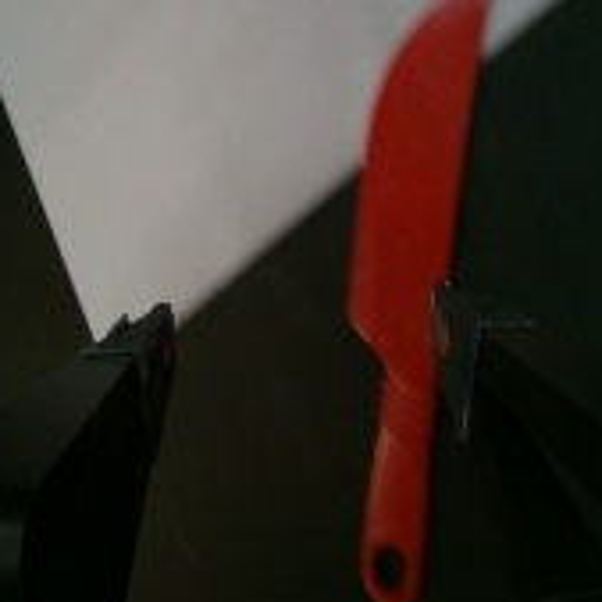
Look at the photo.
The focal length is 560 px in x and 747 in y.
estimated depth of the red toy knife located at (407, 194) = 22.9 cm.
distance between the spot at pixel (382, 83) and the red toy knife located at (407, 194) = 3.6 cm.
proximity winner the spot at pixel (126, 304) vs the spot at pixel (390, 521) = The spot at pixel (390, 521).
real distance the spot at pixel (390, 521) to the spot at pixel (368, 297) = 7.0 cm.
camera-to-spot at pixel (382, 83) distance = 22.9 cm.
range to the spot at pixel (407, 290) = 23.1 cm.
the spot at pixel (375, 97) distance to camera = 22.7 cm.
